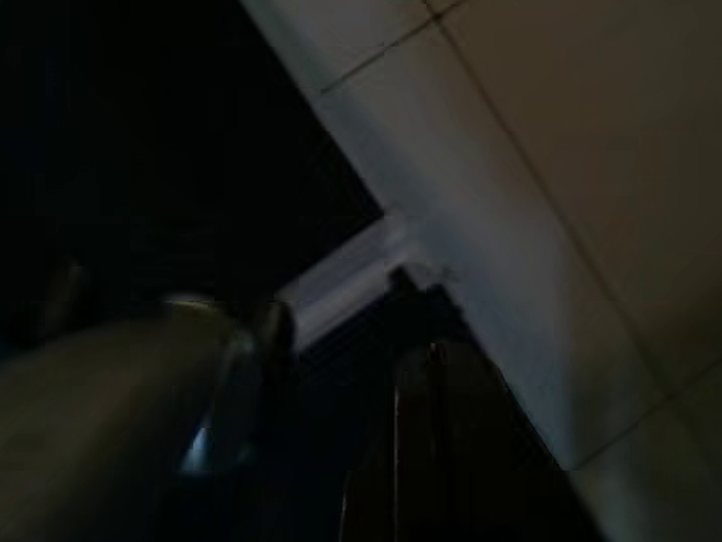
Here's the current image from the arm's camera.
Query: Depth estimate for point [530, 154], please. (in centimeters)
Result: 65.8 cm
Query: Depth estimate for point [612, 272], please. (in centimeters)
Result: 72.5 cm
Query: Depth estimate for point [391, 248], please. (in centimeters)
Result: 61.7 cm
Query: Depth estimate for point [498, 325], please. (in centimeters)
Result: 65.2 cm
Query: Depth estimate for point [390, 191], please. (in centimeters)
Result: 61.6 cm
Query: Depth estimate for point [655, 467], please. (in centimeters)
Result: 77.6 cm
